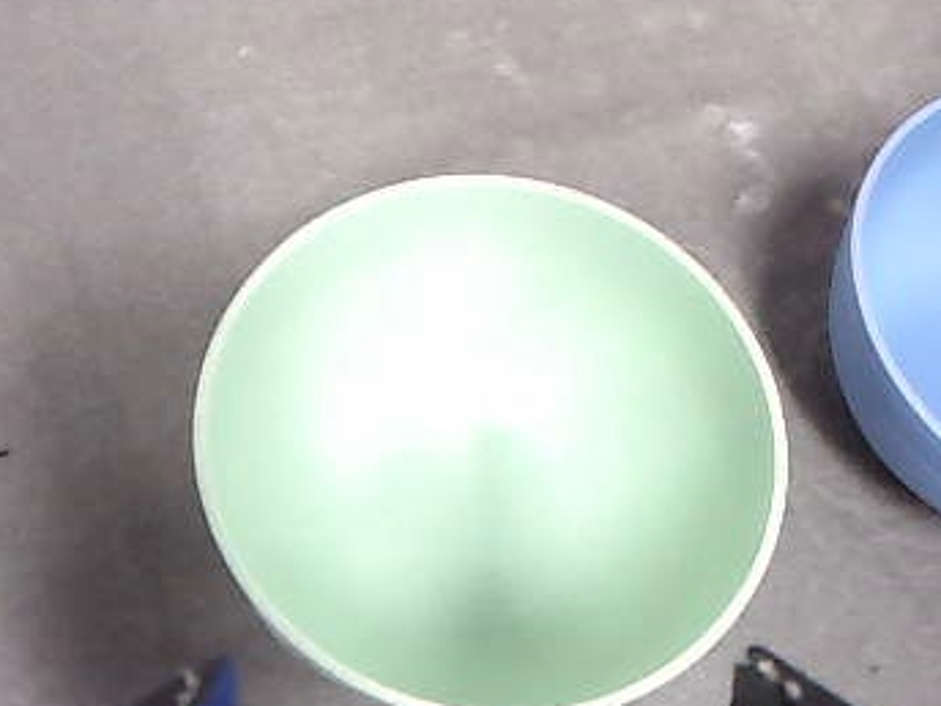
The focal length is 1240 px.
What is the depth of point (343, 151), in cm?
43.4
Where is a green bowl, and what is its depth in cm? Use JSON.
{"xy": [488, 420], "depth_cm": 39.0}
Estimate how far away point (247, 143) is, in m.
0.43
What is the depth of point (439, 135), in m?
0.44
